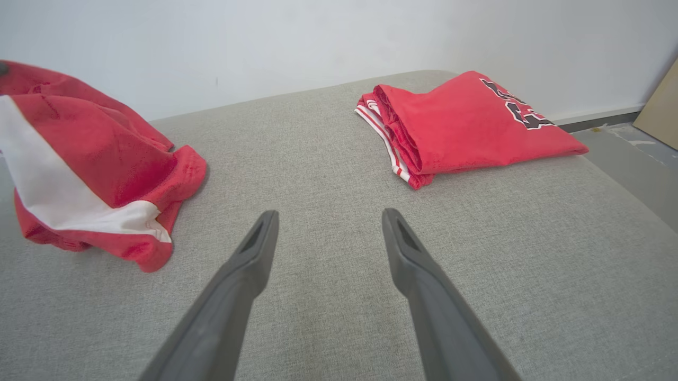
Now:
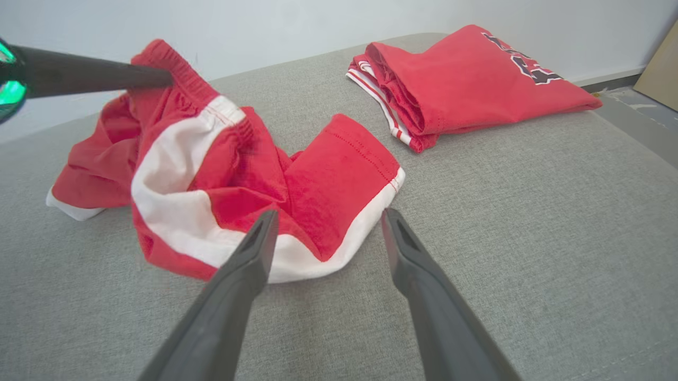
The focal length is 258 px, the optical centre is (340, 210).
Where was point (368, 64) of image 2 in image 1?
[375, 103]
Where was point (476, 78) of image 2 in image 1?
[471, 123]
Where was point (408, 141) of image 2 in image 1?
[407, 178]
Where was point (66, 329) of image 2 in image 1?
[91, 333]
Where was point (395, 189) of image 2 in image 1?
hidden
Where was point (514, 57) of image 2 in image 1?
[508, 103]
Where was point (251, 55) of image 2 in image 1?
[267, 81]
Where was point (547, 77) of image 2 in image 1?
[539, 122]
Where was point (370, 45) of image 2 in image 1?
[377, 86]
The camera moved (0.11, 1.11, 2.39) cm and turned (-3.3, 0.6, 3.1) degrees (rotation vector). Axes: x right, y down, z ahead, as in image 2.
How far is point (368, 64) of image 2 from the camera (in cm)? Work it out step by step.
Same point in image 1: (375, 103)
Lens distortion: small
With the camera's turn undone = (375, 103) rotated by (3.3, -0.6, -3.1) degrees = (367, 84)
Shift in y = 84 - 64 = 20 px
Pixels from centre = 84 - 210 = -126 px
Depth = (focal length * move down - pixels from centre * move ahead) / shift = (258 * 1.11 - (-126) * 2.39) / 20 = (286.38 - (-301.14)) / 20 = 587.52 / 20 = 29.4 cm
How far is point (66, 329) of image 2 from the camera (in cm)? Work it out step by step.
Same point in image 1: (91, 333)
Lens distortion: too large to triangulate
Depth by eye ~ 16.4 cm
